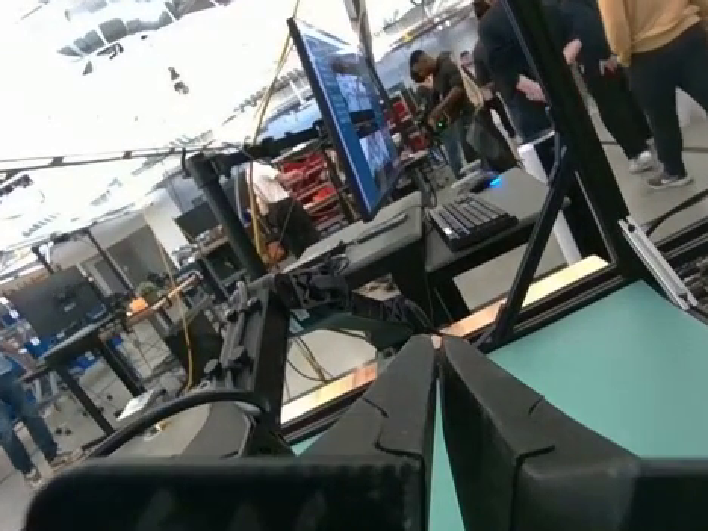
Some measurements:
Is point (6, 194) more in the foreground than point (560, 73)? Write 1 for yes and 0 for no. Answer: 0
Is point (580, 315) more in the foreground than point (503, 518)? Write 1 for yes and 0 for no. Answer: 0
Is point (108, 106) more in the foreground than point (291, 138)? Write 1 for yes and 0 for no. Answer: 0
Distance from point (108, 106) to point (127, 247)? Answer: 1.43 meters
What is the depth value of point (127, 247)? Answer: 5.36 meters
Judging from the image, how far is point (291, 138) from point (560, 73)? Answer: 0.88 meters
